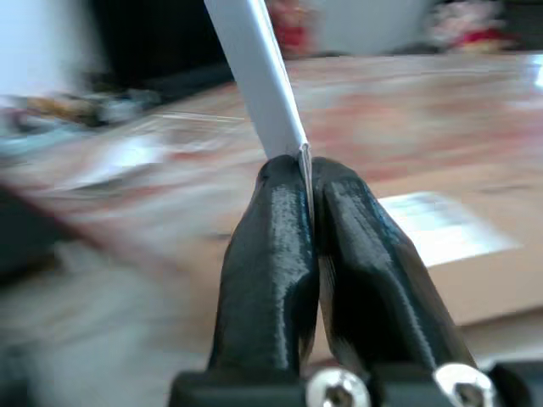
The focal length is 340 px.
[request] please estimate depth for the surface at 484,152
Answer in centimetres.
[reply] 35.8
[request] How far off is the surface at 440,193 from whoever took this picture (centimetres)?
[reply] 29.7
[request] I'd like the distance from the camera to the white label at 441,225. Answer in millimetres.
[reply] 254
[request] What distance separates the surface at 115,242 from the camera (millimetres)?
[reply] 330
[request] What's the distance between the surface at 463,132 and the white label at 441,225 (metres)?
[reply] 0.216
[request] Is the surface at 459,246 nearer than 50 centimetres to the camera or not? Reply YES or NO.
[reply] YES
